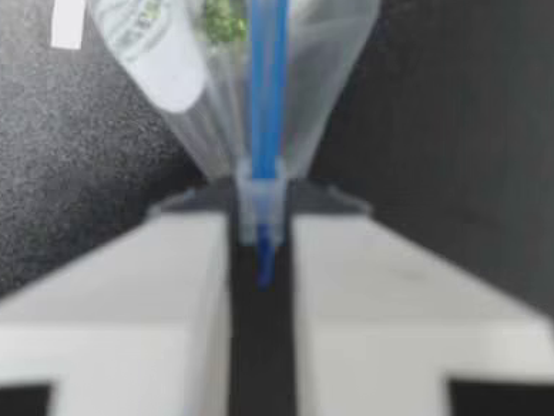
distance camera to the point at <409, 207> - 0.310m.
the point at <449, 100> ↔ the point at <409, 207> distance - 0.038m.
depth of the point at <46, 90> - 0.276m.
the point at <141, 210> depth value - 0.292m.
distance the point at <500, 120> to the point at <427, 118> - 0.025m.
